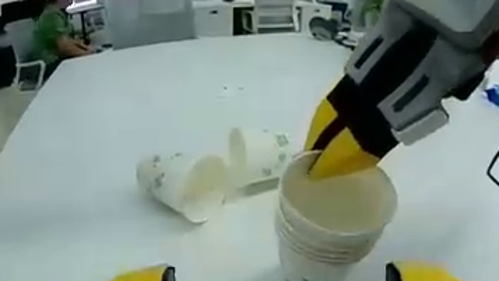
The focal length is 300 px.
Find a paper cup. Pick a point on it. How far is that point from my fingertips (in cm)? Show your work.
Where the fingertips would meet: at (272, 246), depth ~ 12.4 cm
Paper cup: at (189, 183), depth ~ 27.8 cm
Forward = object depth - fingertip depth = 27.8 - 12.4 = 15.4 cm
Right of the fingertips ~ -8.5 cm
Down from the fingertips ~ 0.0 cm
Distance = sqrt(forward**2 + right**2 + down**2) = sqrt(15.4**2 + (-8.5)**2 + 0.0**2) = 17.6 cm
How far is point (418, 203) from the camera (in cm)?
33.2
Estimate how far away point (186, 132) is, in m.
0.463
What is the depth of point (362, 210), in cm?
19.0
